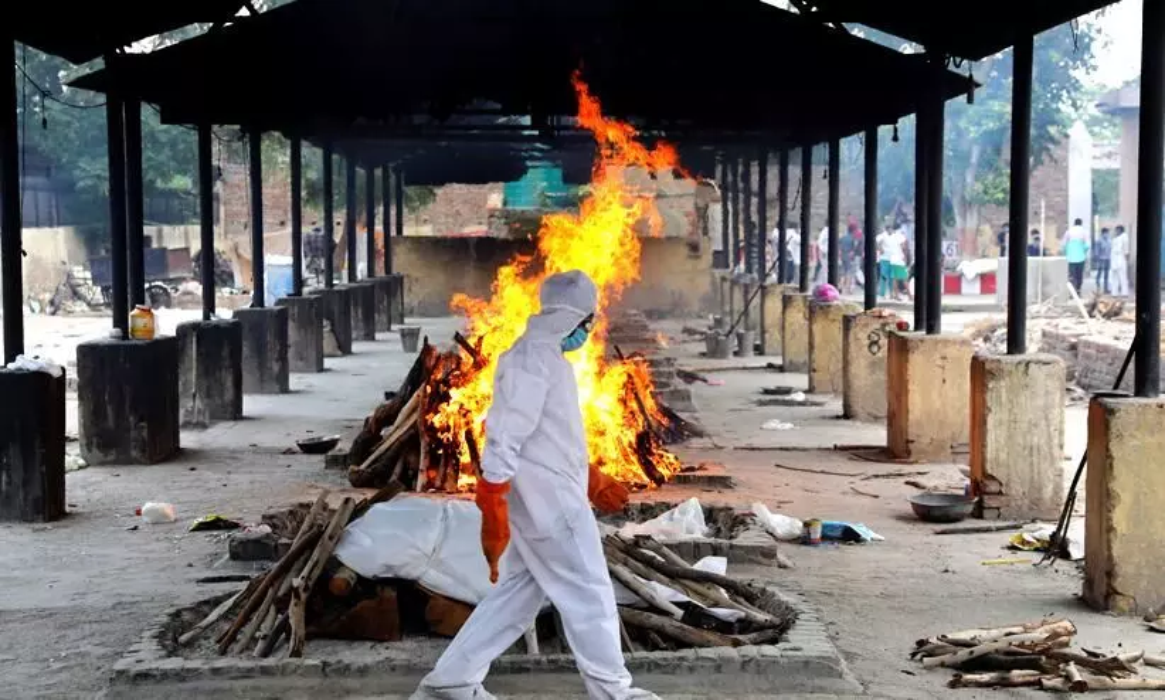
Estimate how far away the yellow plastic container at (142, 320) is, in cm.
1493.0
